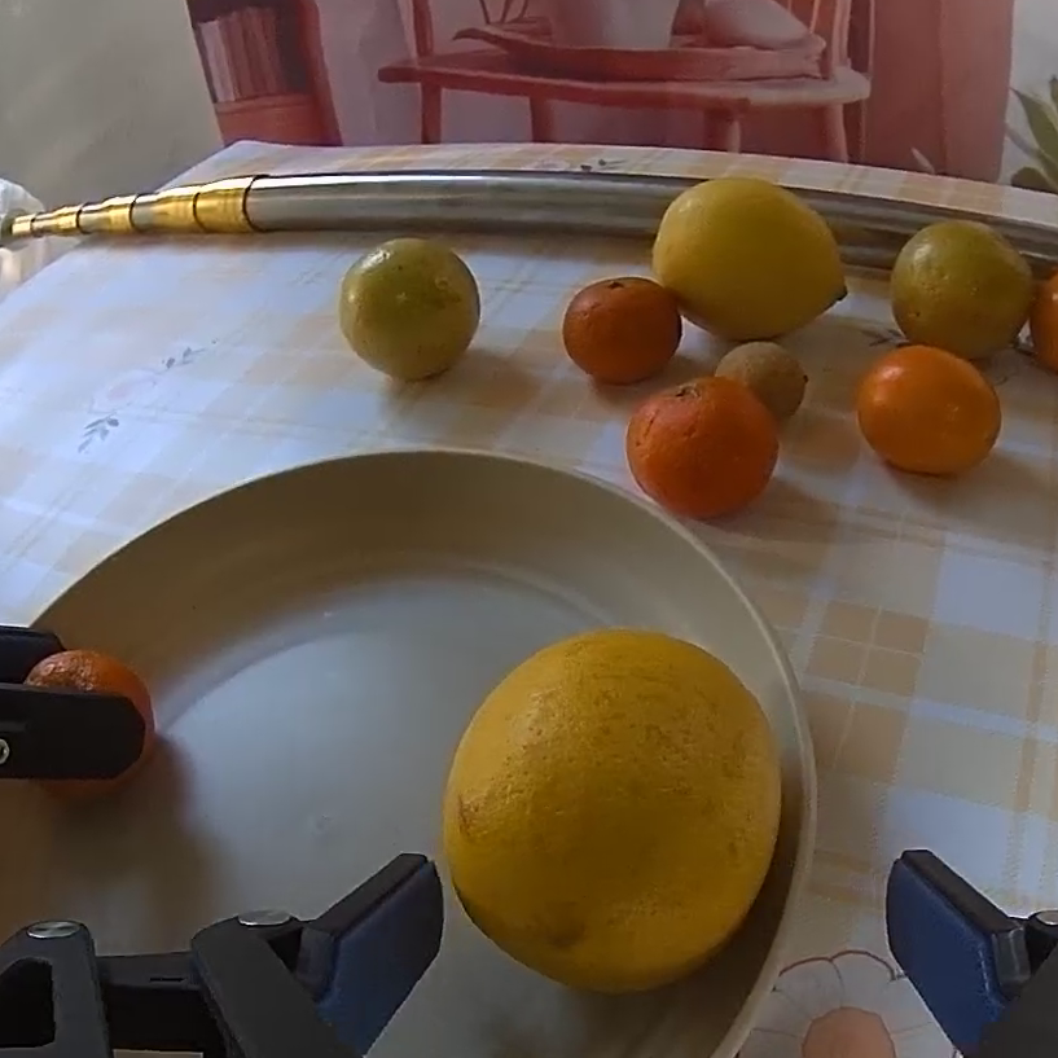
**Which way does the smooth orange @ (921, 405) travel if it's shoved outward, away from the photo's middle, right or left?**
right

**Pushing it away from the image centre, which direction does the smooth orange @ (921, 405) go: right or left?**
right

